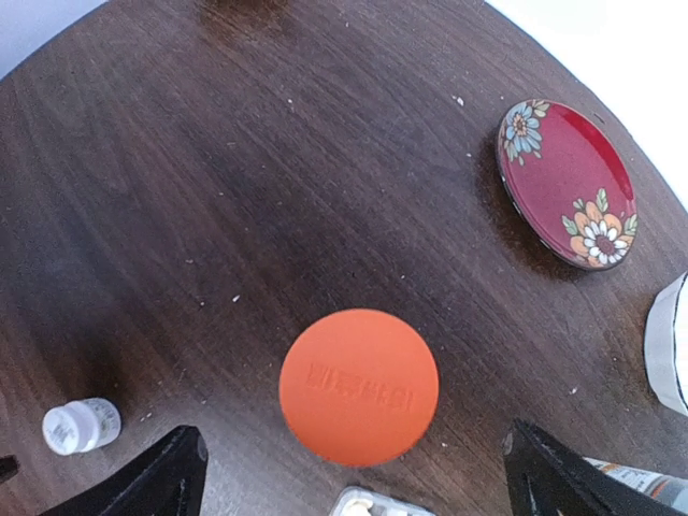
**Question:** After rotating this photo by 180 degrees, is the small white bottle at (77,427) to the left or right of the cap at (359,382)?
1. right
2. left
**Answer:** 1

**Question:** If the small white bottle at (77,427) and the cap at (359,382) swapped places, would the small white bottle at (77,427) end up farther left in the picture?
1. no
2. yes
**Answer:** 1

